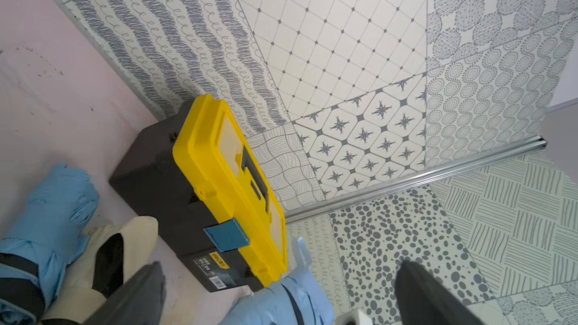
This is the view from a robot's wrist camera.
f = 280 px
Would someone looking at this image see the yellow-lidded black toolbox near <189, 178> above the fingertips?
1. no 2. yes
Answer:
2
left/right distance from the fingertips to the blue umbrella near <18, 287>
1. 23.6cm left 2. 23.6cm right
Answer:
1
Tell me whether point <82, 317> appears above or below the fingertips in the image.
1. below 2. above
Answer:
1
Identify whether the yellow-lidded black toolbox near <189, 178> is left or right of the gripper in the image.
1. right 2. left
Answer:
2
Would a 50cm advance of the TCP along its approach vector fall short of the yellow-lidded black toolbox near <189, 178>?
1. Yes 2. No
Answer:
2
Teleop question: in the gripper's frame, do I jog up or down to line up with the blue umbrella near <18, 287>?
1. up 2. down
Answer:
2
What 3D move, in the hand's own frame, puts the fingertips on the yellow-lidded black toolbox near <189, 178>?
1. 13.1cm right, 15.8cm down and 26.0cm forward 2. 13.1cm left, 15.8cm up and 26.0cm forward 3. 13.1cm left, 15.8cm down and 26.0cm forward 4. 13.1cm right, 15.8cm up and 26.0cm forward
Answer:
3
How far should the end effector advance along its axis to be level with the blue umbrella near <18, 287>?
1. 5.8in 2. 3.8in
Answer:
2
